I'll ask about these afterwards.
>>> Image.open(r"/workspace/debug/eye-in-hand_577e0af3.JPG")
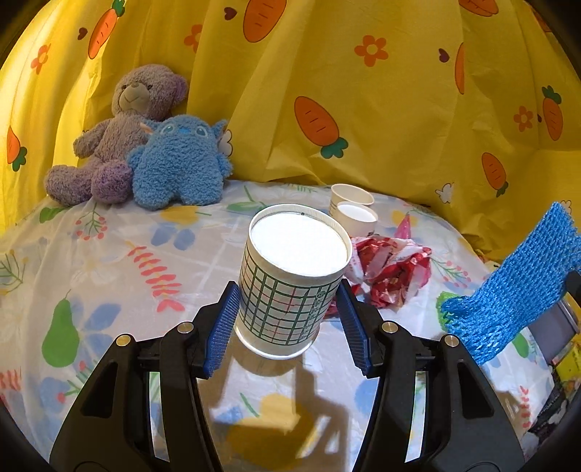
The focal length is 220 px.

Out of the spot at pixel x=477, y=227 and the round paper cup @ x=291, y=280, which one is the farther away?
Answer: the spot at pixel x=477, y=227
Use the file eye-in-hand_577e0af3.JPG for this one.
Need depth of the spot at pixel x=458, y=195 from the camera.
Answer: 18.0 in
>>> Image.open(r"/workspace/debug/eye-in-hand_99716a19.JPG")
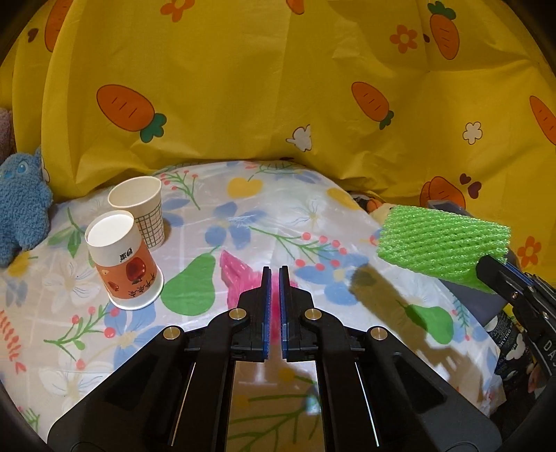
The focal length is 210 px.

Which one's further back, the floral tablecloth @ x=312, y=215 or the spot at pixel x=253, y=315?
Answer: the floral tablecloth @ x=312, y=215
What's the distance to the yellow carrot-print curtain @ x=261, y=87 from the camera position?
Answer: 11.6 in
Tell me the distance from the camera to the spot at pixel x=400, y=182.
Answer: 22.6 in
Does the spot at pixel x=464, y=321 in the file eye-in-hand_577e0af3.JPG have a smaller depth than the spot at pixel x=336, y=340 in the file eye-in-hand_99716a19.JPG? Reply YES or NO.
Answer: NO
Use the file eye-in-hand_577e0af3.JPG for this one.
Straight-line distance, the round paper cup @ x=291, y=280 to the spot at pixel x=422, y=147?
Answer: 18.2 in
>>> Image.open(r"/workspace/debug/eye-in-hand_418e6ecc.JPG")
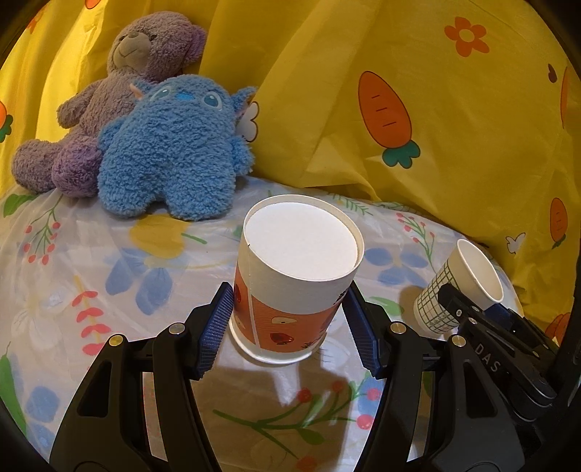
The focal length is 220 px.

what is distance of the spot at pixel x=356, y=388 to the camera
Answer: 5.1 in
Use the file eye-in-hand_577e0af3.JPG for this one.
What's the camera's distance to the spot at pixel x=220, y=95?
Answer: 15.3 in
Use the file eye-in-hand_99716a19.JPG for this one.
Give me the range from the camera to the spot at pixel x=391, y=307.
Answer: 8.2 in
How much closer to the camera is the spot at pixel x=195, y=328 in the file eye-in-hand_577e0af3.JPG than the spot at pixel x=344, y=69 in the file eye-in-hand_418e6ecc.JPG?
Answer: 4.0 in
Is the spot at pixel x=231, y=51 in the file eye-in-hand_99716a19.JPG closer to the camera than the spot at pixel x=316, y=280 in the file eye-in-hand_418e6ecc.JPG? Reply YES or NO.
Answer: NO
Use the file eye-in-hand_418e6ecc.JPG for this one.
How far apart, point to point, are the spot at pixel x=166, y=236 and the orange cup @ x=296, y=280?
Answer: 6.7 in
